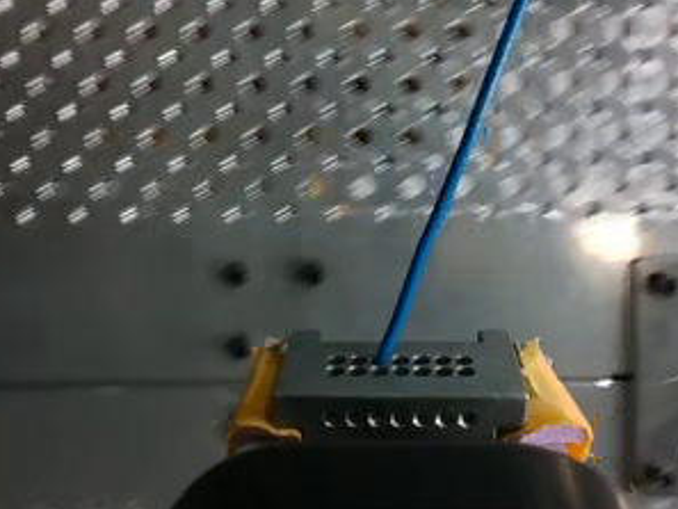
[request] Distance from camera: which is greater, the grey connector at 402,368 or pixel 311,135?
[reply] Pixel 311,135.
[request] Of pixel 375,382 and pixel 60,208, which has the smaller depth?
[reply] Pixel 375,382.
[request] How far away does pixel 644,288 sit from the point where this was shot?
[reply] Around 26.7cm.
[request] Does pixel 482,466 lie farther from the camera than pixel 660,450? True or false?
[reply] False.
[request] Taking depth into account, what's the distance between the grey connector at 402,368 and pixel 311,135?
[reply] Around 17.0cm.
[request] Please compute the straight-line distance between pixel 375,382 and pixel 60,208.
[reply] Around 20.4cm.
